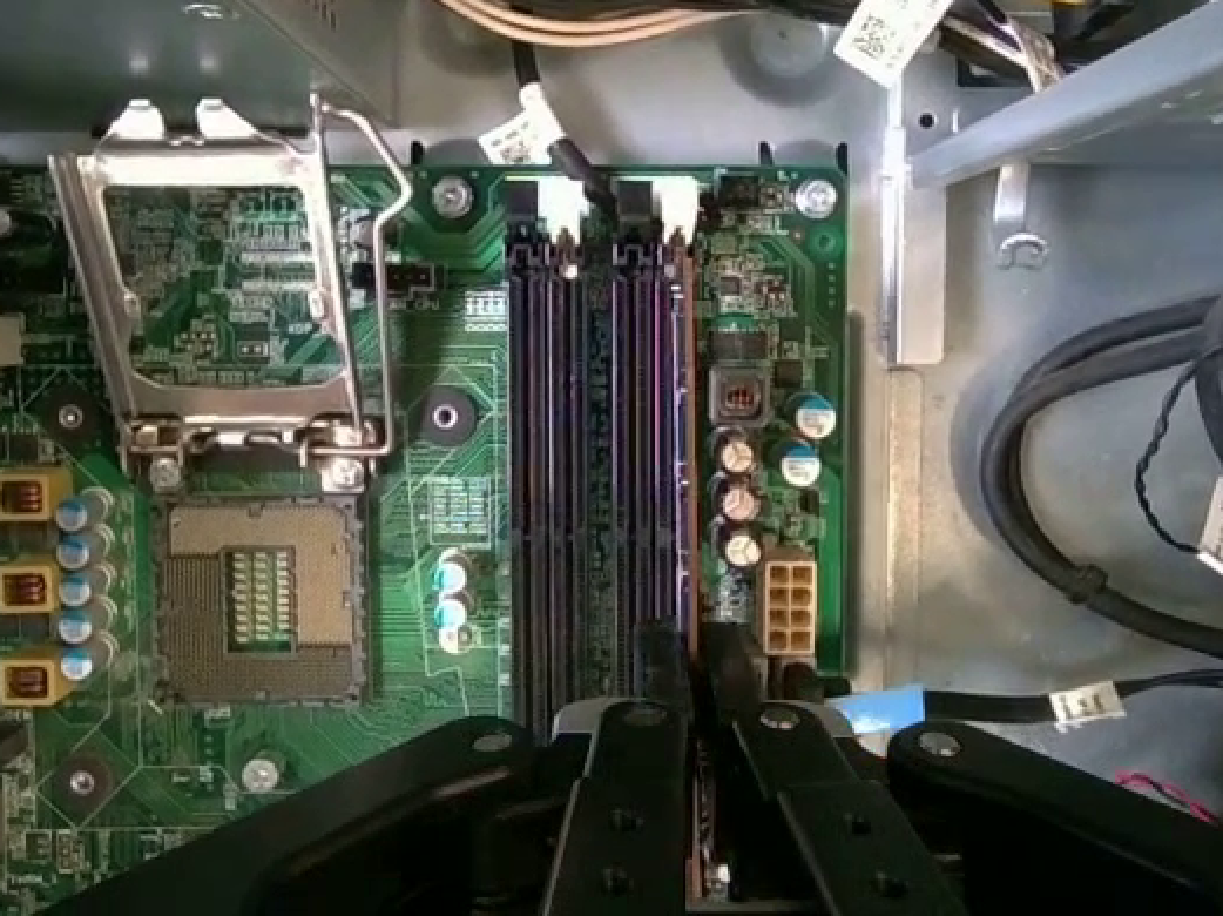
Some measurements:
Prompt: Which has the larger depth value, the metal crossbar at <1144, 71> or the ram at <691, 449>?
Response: the ram

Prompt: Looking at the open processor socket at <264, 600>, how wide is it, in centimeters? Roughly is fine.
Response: 4 centimeters

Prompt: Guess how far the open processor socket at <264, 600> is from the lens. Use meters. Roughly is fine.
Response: 0.19 meters

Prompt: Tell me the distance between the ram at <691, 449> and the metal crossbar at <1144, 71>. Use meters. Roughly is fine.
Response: 0.10 meters

